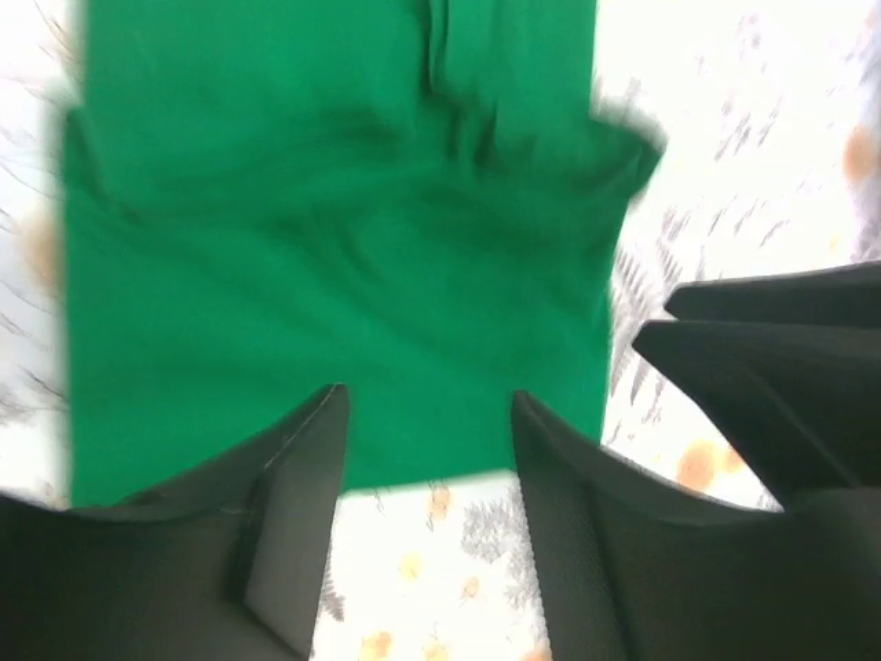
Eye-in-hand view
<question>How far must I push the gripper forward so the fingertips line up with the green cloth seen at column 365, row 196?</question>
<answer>103 mm.</answer>
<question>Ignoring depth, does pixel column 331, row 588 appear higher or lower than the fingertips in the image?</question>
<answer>Lower.</answer>
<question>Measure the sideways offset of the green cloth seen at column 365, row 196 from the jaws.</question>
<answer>Left: 26 mm.</answer>
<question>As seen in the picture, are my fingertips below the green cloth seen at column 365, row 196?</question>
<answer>Yes.</answer>
